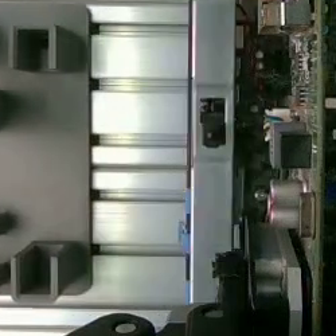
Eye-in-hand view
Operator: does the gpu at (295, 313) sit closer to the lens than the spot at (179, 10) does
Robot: yes
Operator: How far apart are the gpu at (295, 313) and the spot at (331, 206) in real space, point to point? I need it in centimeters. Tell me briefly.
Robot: The real-world distance between the gpu at (295, 313) and the spot at (331, 206) is approximately 25.5 centimeters.
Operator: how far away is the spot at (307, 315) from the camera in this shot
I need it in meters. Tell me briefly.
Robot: From where the picture was taken, the spot at (307, 315) is about 0.118 meters away.
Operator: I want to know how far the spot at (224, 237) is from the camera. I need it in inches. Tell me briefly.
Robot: The range from the camera to the spot at (224, 237) is 8.4 inches.
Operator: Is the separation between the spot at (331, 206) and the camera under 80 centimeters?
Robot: yes
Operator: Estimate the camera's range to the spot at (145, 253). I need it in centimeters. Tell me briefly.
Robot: The depth of the spot at (145, 253) is 39.8 centimeters.
